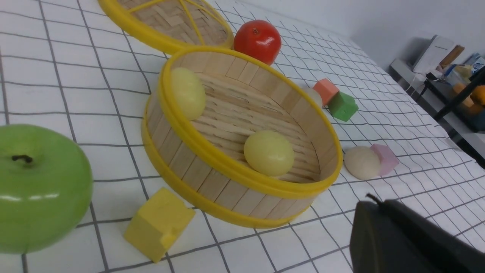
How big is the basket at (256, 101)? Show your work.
Physical size ~ 18.2 cm
Edge pixels: (158, 86), (318, 193)
Apparent size = sqrt((318 - 158)**2 + (193 - 86)**2) = 192 px
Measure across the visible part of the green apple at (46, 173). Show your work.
Physical size ~ 7.2 cm
Edge pixels: (46, 128), (46, 246)
Apparent size = 246 - 128 = 118 px
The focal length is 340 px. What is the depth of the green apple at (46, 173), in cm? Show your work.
Distance = focal length * physical size / apparent size = 340 * 7.2 / 118 = 20.7 cm
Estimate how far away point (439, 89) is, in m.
1.122
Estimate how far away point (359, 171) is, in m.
0.490
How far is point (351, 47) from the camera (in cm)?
97.2
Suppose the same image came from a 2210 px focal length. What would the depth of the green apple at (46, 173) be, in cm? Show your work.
Distance = focal length * physical size / apparent size = 2210 * 7.2 / 118 = 134.8 cm
